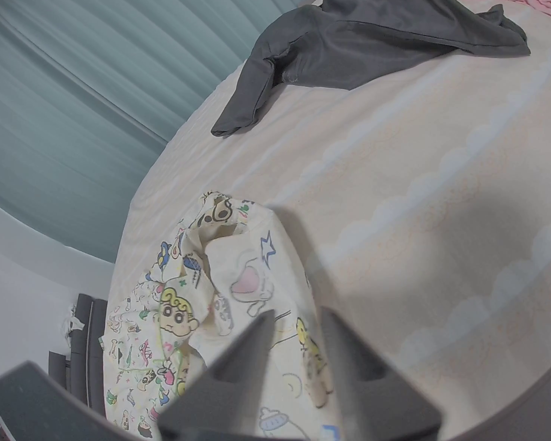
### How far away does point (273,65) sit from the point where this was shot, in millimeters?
262

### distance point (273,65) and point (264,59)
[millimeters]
18

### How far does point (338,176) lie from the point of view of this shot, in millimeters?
147

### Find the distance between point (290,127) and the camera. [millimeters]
223

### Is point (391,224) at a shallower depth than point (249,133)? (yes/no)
Yes.

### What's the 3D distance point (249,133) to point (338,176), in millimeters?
202

